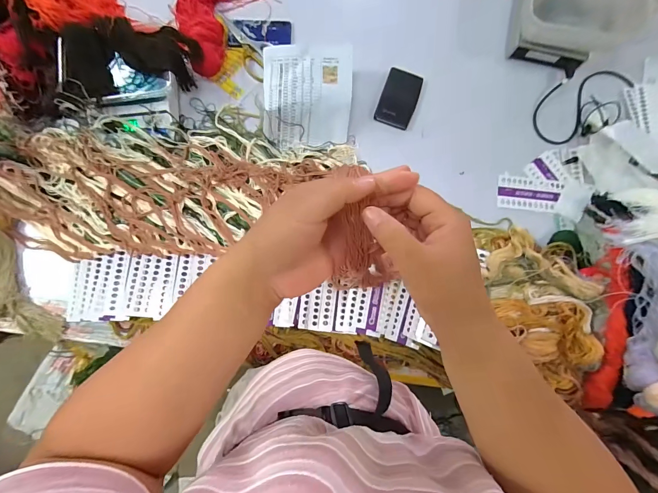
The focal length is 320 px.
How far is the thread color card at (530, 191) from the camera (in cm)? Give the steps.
Opposite edges: (497, 188), (560, 195)
Real size: about 15.9 cm
Size in the image = sqrt((560 - 497)^2 + (195 - 188)^2) = 63 px
Distance = focal length * real size / size in the image = 320 * 15.9 / 63 = 80.8 cm
